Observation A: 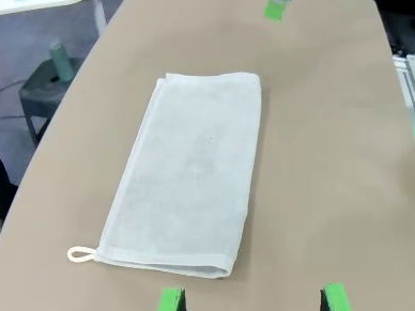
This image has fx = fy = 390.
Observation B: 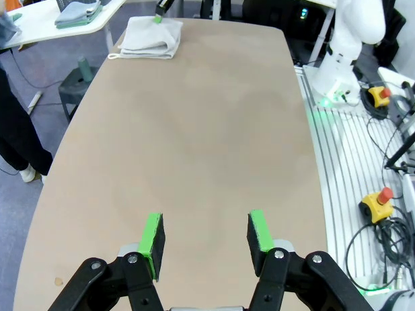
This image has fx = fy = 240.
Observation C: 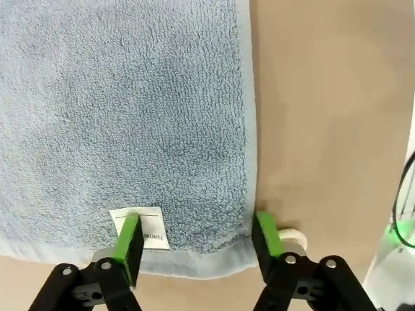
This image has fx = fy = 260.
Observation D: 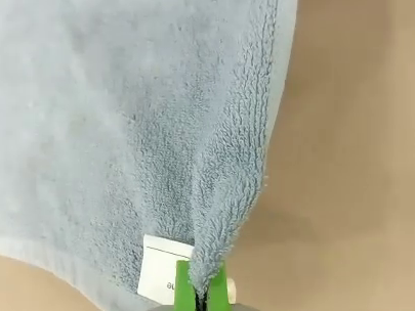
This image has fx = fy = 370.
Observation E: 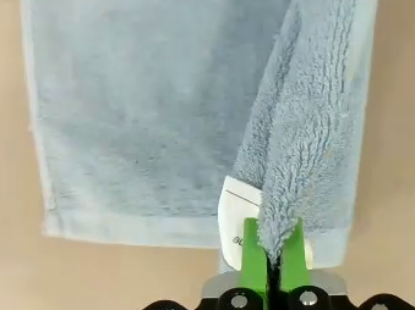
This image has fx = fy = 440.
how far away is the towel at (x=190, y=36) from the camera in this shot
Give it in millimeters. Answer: 215
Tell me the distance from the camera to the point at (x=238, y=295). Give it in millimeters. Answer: 108
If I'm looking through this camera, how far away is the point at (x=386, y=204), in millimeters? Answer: 227
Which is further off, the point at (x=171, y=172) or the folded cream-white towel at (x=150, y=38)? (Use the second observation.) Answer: folded cream-white towel at (x=150, y=38)
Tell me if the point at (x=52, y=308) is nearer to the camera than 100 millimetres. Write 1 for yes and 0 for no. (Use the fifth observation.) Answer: 0
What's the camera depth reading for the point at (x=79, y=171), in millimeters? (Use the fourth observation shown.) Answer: 249
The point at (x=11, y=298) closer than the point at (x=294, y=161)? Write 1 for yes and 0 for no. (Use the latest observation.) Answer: 0
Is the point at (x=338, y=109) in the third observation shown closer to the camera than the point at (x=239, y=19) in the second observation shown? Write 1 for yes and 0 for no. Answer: 1
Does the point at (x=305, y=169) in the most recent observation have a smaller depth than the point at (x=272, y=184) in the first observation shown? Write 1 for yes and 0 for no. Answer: 1
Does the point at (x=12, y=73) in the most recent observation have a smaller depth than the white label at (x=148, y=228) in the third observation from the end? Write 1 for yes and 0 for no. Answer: 0
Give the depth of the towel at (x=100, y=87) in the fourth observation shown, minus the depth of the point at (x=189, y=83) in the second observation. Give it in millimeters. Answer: -401
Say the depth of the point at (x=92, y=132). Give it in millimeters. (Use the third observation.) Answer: 128
